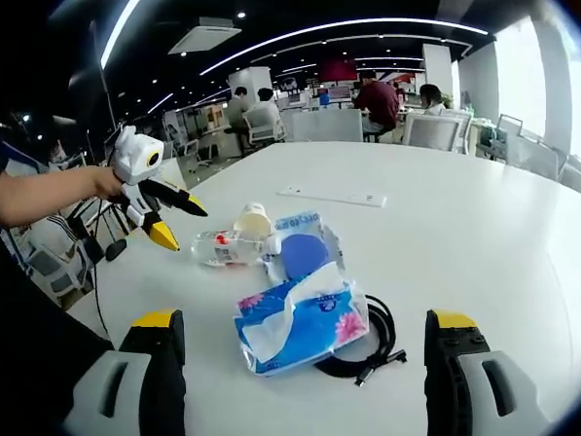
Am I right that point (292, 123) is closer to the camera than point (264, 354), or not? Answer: nope
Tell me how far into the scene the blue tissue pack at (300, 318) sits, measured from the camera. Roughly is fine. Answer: approximately 8 inches
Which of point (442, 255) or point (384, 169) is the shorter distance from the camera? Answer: point (442, 255)
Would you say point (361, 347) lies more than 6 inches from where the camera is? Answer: yep
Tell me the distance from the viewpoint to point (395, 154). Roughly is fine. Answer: approximately 31 inches
